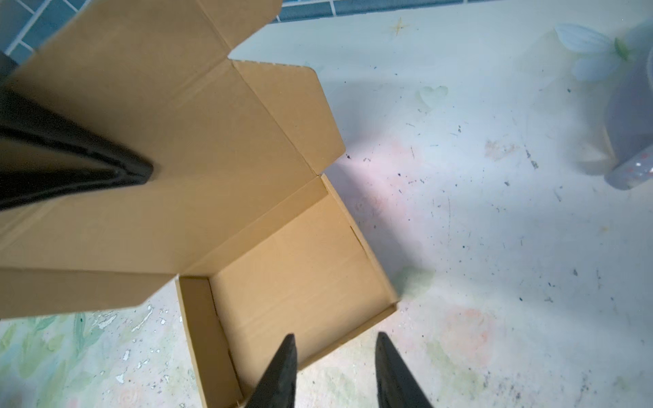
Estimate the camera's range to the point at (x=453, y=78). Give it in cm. 29.7
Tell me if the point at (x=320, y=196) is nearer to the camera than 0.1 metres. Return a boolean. false
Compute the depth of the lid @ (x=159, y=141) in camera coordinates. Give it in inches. 5.2
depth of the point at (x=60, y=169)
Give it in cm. 11.6
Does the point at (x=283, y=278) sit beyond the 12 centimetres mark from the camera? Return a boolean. true
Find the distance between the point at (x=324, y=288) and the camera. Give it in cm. 25.4
